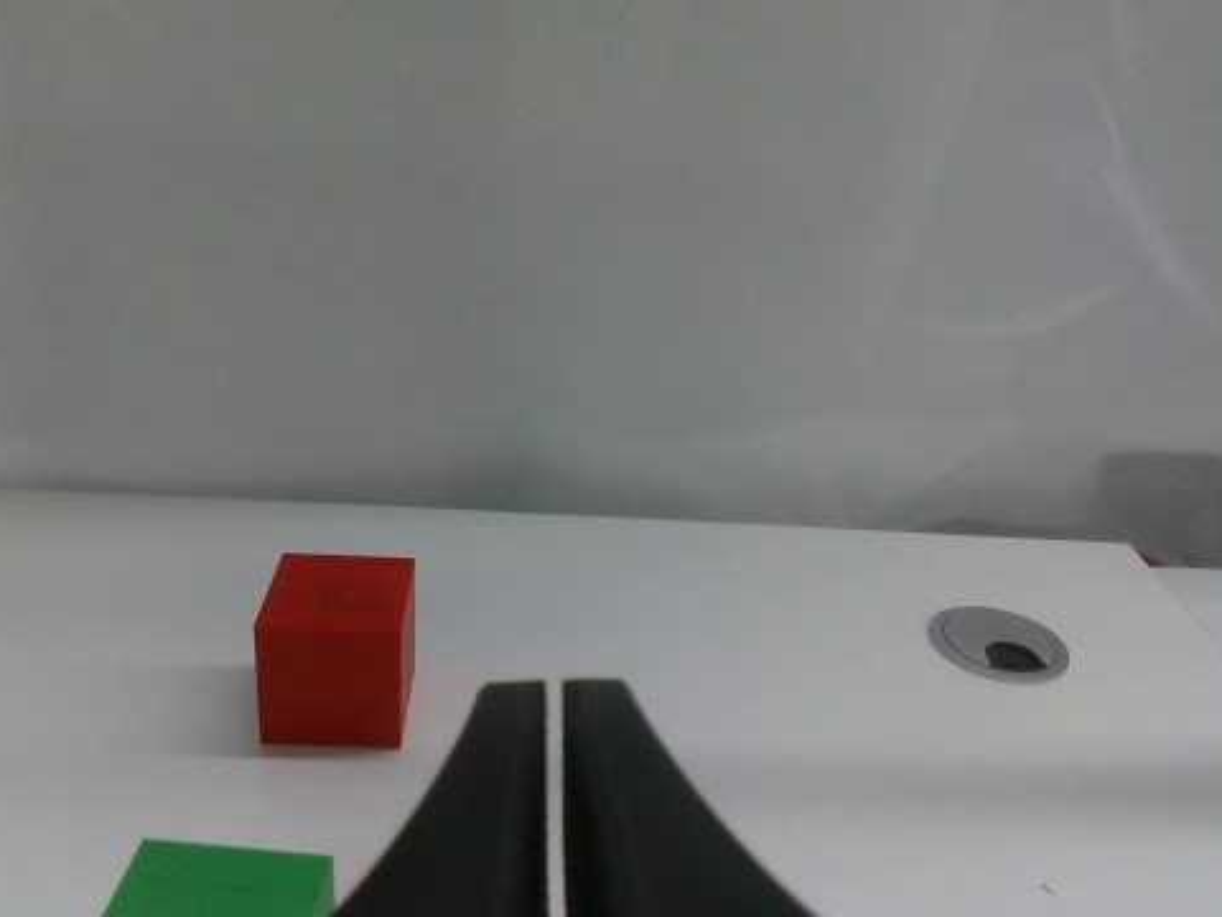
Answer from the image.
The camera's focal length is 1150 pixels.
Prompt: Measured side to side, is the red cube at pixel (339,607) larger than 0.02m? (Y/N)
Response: Y

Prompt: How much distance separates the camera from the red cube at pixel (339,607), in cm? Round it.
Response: 40cm

